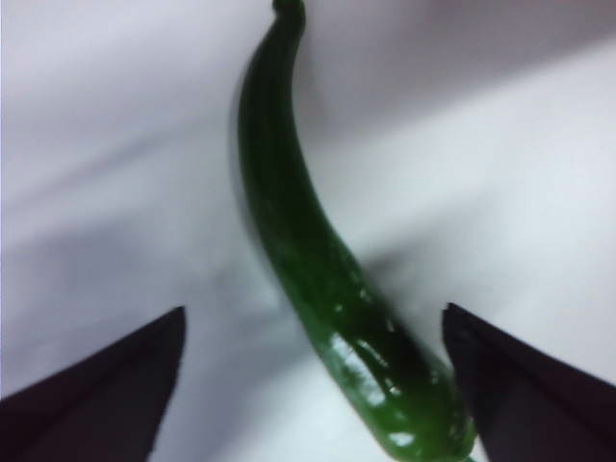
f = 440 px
The cucumber located at (328,289) has a depth from the camera of 128 mm.
Centering the claw on the cucumber located at (328,289) means moving it 4 mm to the right and 11 mm up.
